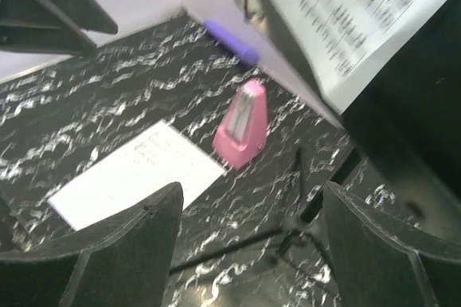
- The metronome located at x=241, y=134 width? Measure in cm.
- 10.7 centimetres
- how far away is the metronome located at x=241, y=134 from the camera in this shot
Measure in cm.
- 67.6 centimetres
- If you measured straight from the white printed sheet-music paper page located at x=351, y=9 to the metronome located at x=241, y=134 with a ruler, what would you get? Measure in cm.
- 46.5 centimetres
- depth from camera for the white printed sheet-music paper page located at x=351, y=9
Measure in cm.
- 22.8 centimetres
